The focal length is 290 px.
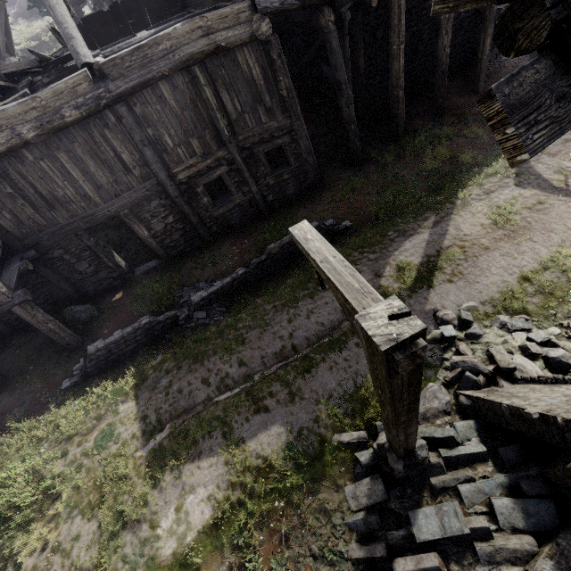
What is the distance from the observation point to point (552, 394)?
14.4 ft

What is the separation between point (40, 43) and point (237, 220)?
51.9 meters

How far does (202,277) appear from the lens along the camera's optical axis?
32.2 ft

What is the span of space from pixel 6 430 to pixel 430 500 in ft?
32.9

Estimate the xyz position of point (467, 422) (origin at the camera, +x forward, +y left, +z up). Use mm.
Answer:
(4938, -3140, -2368)

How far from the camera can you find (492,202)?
868 centimetres

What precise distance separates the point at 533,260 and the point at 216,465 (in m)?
8.64

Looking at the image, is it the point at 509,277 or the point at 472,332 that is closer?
the point at 472,332

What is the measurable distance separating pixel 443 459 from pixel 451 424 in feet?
2.15

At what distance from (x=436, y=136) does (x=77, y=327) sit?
15539mm

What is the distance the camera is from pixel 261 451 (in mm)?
5680

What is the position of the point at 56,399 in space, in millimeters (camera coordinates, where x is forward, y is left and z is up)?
(7773, 6231, -3097)

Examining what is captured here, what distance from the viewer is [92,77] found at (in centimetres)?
810

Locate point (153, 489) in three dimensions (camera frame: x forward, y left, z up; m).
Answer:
(5.69, 2.64, -4.06)

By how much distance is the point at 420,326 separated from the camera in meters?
1.59

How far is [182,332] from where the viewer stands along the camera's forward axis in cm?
838

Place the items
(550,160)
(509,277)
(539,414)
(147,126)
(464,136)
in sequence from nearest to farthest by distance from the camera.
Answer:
(539,414) < (509,277) < (147,126) < (550,160) < (464,136)

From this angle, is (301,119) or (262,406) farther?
(301,119)

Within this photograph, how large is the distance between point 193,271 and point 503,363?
9008 millimetres

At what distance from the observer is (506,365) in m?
5.30

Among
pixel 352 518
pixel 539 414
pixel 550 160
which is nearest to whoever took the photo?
pixel 539 414

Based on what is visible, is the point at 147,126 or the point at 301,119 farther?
the point at 301,119

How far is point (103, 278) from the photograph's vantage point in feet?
33.4
